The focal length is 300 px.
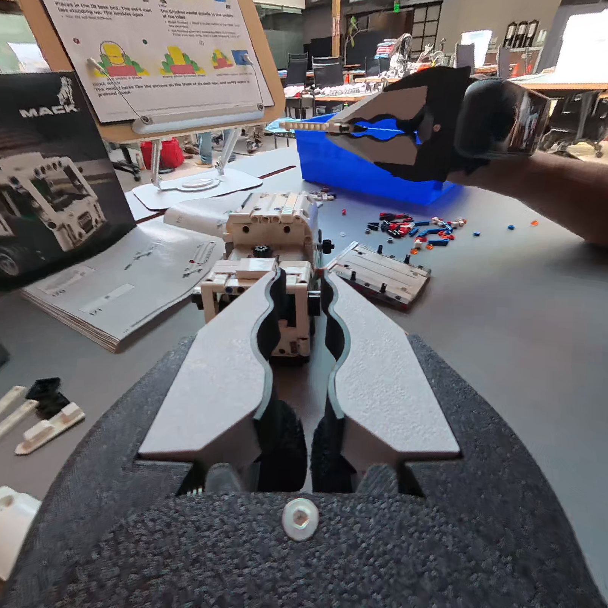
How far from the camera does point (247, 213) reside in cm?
23.0

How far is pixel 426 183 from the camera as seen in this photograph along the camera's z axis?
466 millimetres

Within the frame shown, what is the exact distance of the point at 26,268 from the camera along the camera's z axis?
13.64 inches

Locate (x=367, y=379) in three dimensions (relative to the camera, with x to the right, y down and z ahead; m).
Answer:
(0.017, 0.020, 0.080)

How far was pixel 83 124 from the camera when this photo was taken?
1.155ft

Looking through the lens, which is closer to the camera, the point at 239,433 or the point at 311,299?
the point at 239,433

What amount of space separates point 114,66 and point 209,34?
0.546ft

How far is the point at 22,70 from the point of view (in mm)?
3199

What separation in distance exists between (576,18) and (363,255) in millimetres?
4253

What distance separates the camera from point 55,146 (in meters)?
0.337

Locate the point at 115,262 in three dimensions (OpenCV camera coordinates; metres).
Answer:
(-0.228, -0.050, 0.372)

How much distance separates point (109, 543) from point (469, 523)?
0.189 feet

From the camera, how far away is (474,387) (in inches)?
8.39

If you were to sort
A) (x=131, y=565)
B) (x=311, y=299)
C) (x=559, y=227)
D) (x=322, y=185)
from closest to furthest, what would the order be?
(x=131, y=565), (x=311, y=299), (x=559, y=227), (x=322, y=185)

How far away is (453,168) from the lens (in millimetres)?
284

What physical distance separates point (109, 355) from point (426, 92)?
35.6 centimetres

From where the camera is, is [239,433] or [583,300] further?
[583,300]

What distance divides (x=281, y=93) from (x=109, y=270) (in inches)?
17.36

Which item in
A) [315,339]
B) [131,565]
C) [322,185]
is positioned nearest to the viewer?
[131,565]

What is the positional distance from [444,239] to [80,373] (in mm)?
409

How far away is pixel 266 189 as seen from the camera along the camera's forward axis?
23.30 inches

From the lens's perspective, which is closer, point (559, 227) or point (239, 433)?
point (239, 433)

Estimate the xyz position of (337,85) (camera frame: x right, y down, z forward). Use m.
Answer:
(0.421, -2.702, 3.793)
